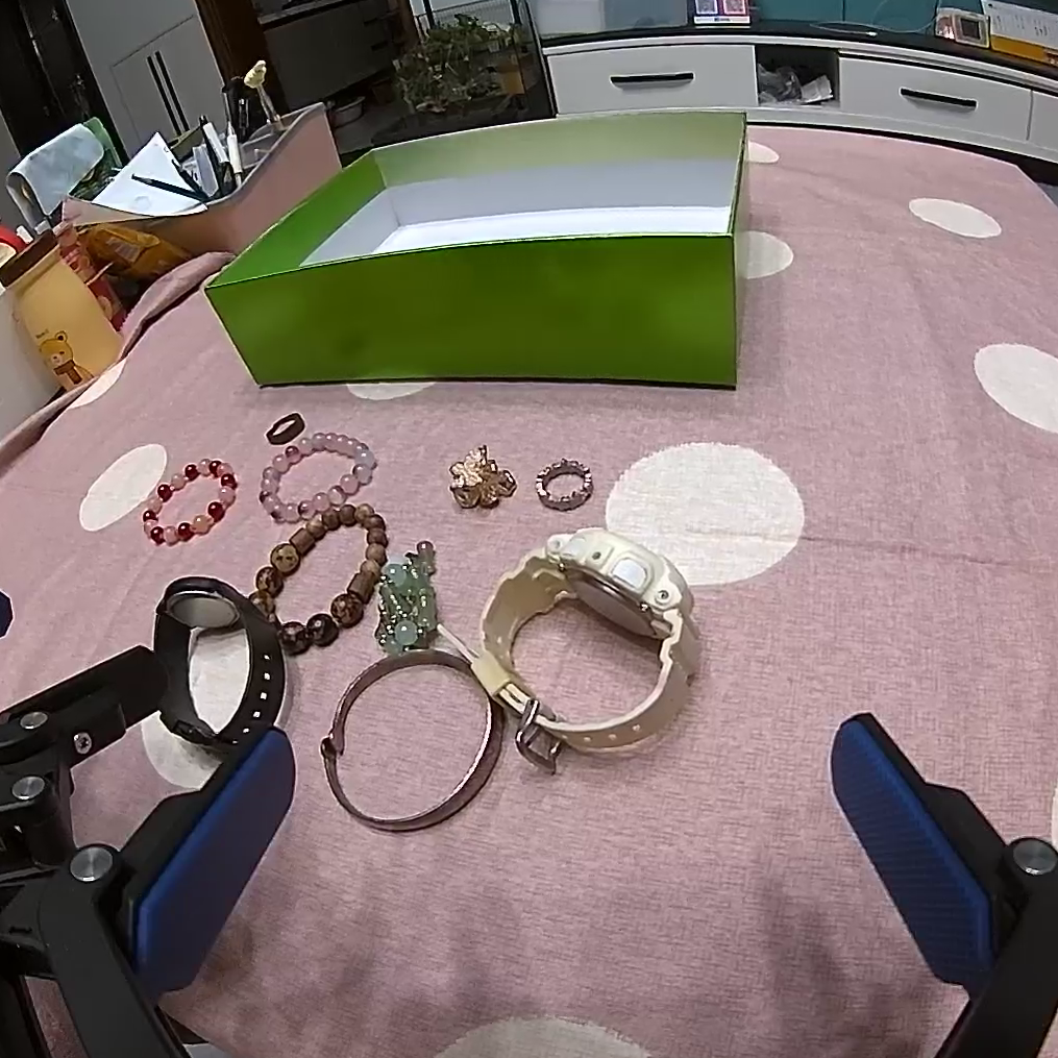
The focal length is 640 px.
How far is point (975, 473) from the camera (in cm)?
21.9
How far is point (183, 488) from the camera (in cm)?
30.3
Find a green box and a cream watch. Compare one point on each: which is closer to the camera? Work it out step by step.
Green box: at (566, 246), depth ~ 23.4 cm
Cream watch: at (595, 566), depth ~ 17.6 cm
Depths: 17.6 < 23.4
Closer: cream watch
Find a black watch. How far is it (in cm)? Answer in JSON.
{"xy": [196, 604], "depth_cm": 21.9}
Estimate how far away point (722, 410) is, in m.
0.265
